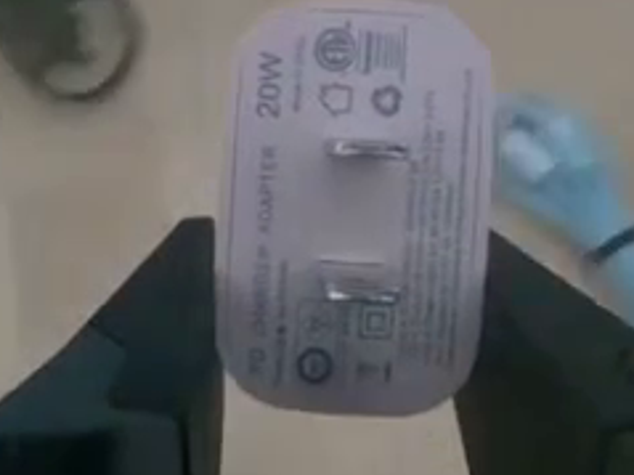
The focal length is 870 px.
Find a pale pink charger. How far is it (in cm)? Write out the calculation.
Location: (348, 200)
Edges: (223, 196), (487, 218)
Size in the image = sqrt((487 - 223)^2 + (218 - 196)^2) = 265 px
Physical size: about 2.7 cm
Distance from the camera = focal length * physical size / size in the image = 870 * 2.7 / 265 = 8.9 cm
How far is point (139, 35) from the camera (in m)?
0.287
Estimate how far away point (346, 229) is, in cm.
8.9
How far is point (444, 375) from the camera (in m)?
0.089
